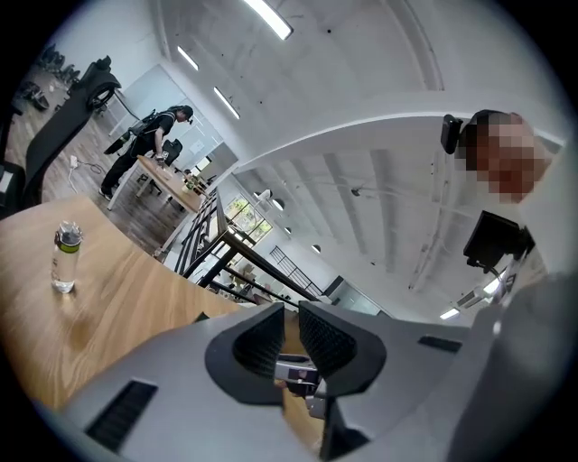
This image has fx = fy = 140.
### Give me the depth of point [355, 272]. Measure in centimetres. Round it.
Point [355, 272] has a depth from the camera of 596 centimetres.

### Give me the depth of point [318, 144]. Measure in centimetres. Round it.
Point [318, 144] has a depth from the camera of 123 centimetres.

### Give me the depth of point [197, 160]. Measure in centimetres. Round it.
Point [197, 160] has a depth from the camera of 370 centimetres.

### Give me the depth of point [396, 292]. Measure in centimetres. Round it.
Point [396, 292] has a depth from the camera of 469 centimetres.

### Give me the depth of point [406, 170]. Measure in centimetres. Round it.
Point [406, 170] has a depth from the camera of 183 centimetres.

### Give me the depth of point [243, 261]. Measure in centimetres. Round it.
Point [243, 261] has a depth from the camera of 766 centimetres.

